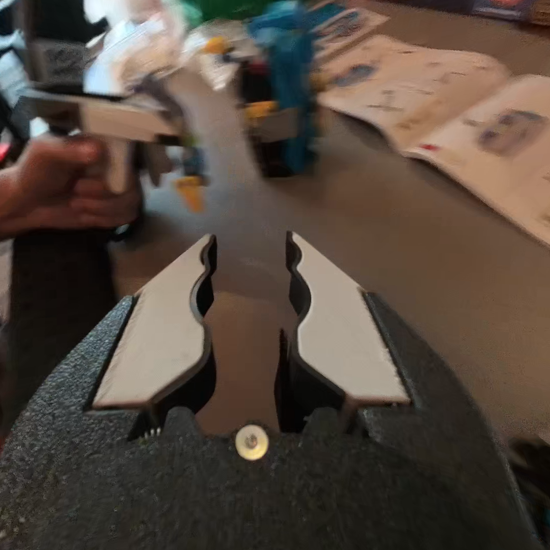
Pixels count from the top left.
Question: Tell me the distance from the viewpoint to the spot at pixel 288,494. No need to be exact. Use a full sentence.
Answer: In this image, the depth of the spot at pixel 288,494 is roughly 0.05 meters.

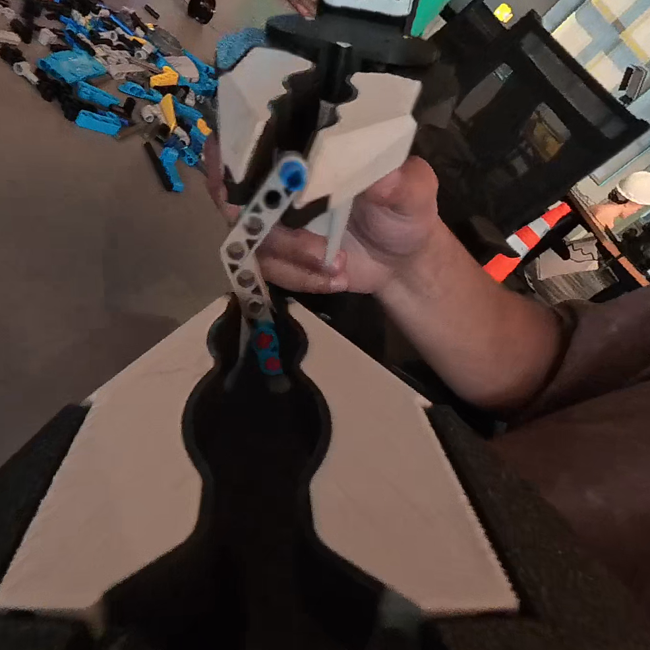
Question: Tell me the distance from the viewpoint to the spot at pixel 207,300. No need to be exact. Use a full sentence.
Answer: In this image, the depth of the spot at pixel 207,300 is roughly 0.32 meters.

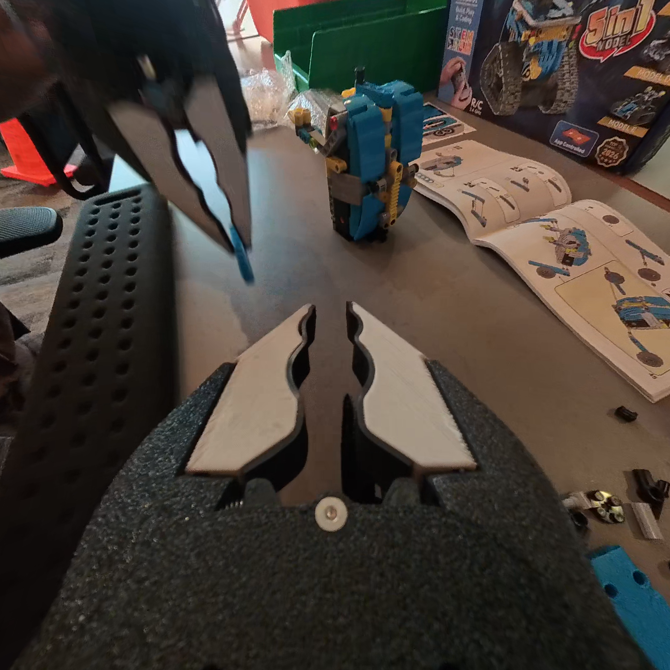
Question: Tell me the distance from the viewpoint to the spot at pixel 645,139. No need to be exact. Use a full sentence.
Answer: In this image, the depth of the spot at pixel 645,139 is roughly 0.30 meters.

